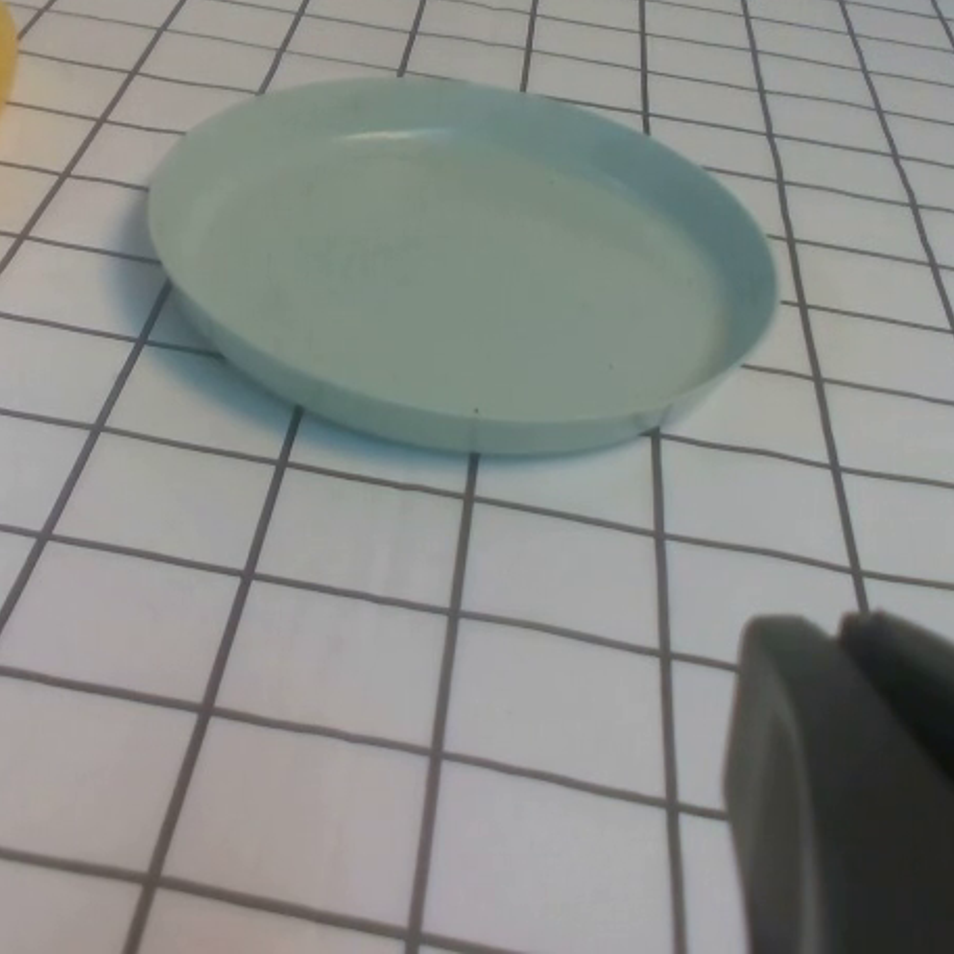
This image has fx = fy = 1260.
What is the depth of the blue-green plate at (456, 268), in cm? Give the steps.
Real size ≈ 18.8 cm
Edge pixels: (147, 205), (767, 329)
Size in pixels = √((767 − 147)² + (329 − 205)²) = 632 px
Depth = focal length × real size ÷ size in pixels = 1260 × 18.8 ÷ 632 = 37.5 cm
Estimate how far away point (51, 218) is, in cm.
41.1
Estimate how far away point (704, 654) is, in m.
0.298
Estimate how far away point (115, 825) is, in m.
0.250
